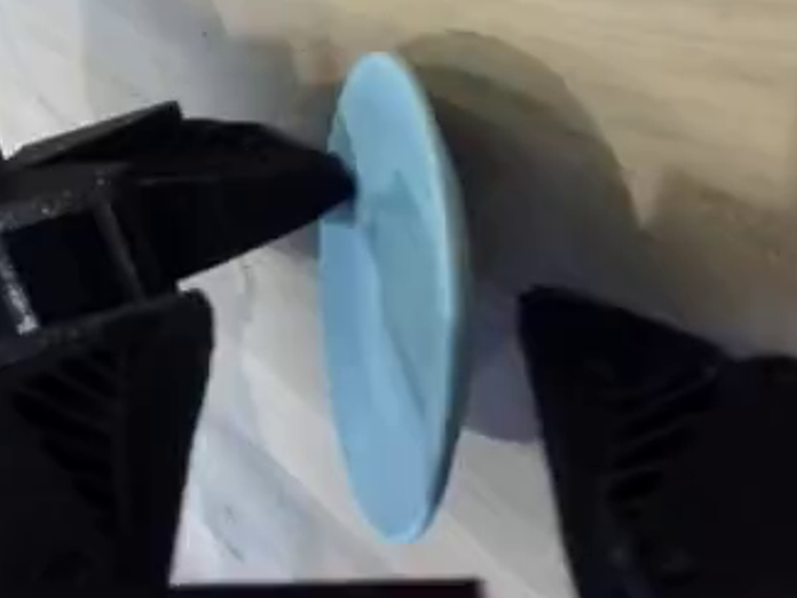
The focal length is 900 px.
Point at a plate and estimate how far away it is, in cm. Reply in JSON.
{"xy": [397, 330], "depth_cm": 22.7}
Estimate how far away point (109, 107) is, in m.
0.37
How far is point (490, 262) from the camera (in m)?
0.22
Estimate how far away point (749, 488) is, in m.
0.12
